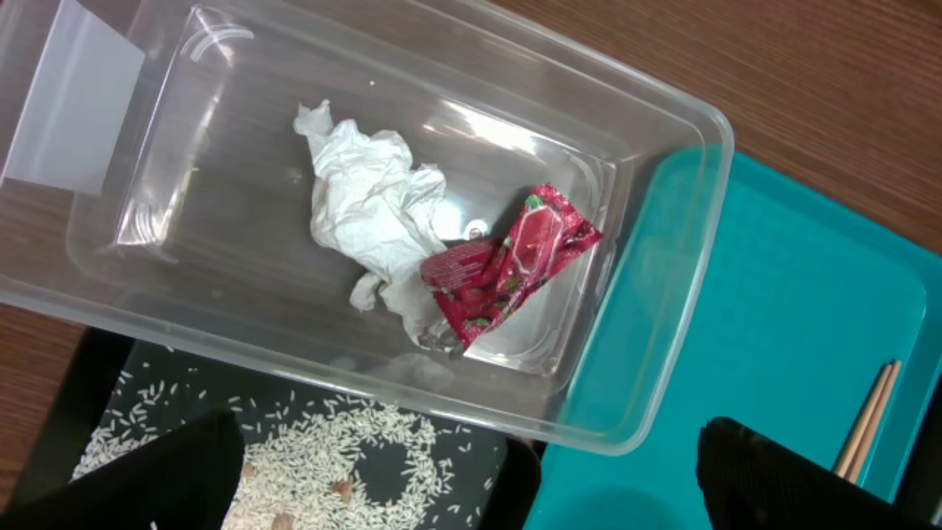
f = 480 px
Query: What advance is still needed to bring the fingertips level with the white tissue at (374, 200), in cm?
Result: 18.0 cm forward.
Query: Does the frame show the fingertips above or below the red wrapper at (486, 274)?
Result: The fingertips appear below the red wrapper at (486, 274) in the frame.
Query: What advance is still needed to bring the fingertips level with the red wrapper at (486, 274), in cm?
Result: 19.0 cm forward.
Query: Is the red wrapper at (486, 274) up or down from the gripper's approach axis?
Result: You'd move down.
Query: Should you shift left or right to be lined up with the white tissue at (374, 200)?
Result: Easy: left.
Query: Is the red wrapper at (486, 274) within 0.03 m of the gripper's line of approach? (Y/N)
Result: N
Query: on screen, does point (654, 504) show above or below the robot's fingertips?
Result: Point (654, 504) appears below the robot's fingertips in the frame.
